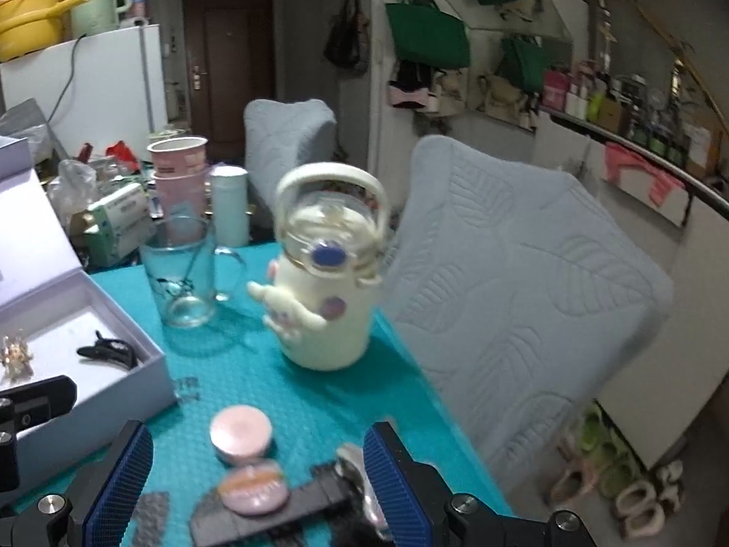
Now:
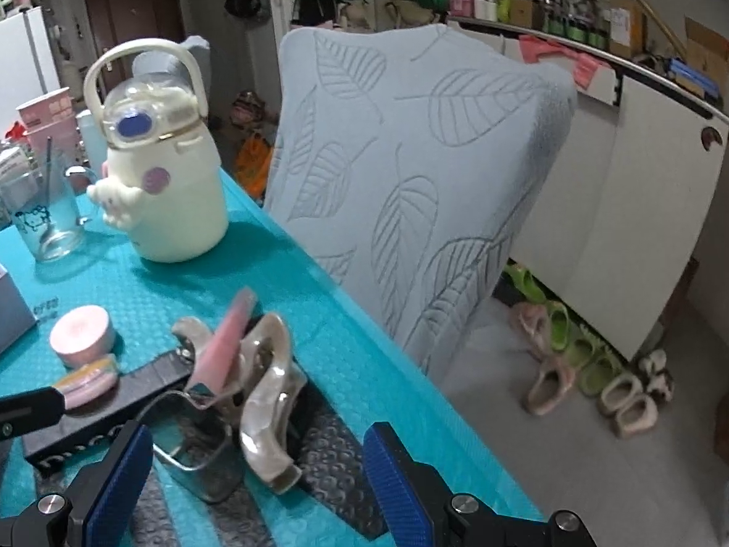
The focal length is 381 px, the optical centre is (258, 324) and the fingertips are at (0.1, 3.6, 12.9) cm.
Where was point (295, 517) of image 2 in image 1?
out of view
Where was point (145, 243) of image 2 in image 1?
[300, 352]
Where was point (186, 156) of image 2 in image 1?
[362, 291]
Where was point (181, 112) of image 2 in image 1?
[367, 250]
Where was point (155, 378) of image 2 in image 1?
[323, 495]
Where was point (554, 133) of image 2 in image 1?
[647, 337]
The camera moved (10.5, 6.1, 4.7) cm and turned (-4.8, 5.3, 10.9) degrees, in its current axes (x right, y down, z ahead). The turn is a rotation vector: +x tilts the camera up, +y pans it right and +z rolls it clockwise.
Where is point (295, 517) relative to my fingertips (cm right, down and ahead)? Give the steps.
Match in image 1: out of view, so can't triangulate
Depth ≈ 16.5 cm
Right of the camera ≈ 1.8 cm
Down from the camera ≈ 9.2 cm
Offset = (right, down, depth) − fingertips = (1.8, 9.2, 16.5) − (0.1, 3.6, 12.9) = (1.7, 5.6, 3.6) cm
Between the fingers? no
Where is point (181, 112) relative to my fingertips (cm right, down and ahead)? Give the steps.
Match in image 1: (367, 250)
Lens distortion: too large to triangulate
Depth ≈ 25.3 cm
Right of the camera ≈ -5.8 cm
Down from the camera ≈ -16.1 cm
Offset = (right, down, depth) − fingertips = (-5.8, -16.1, 25.3) − (0.1, 3.6, 12.9) = (-5.9, -19.7, 12.4) cm
Between the fingers? no
